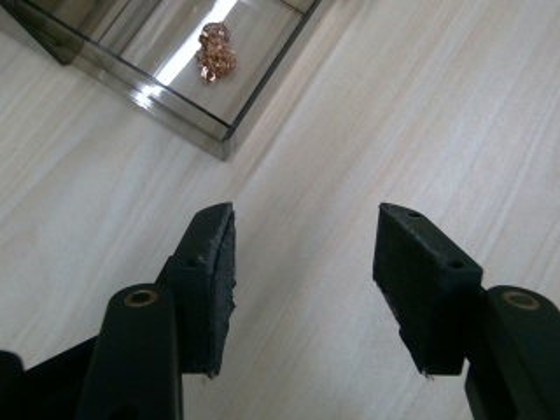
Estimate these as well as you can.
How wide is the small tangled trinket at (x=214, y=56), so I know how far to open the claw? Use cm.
1.5 cm
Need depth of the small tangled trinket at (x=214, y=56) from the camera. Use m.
0.169 m
